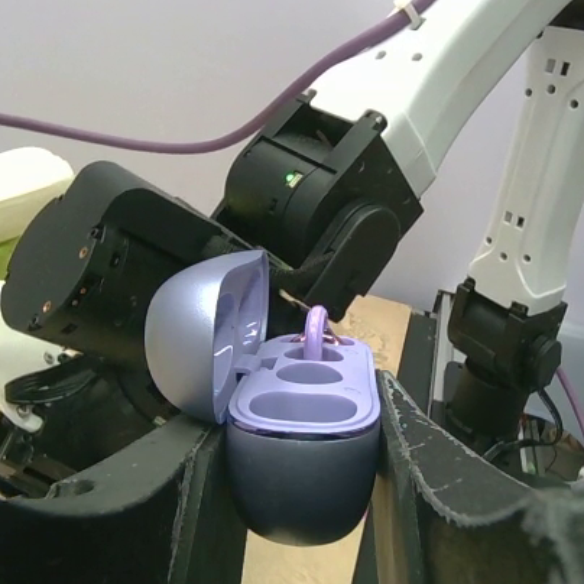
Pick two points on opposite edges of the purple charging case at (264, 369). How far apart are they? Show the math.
Actual size ≈ 5.7 cm
Endpoints: (196, 265), (361, 518)
Apparent size = sqrt((361 - 196)^2 + (518 - 265)^2) = 302 px
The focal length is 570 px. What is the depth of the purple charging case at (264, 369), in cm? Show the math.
Depth = focal length * actual size / apparent size = 570 * 5.7 / 302 = 10.8 cm
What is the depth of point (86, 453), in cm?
25.5
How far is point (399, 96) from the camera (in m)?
0.25
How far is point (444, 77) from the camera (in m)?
0.26
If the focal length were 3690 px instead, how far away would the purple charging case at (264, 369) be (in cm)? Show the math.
Depth = focal length * actual size / apparent size = 3690 * 5.7 / 302 = 69.6 cm
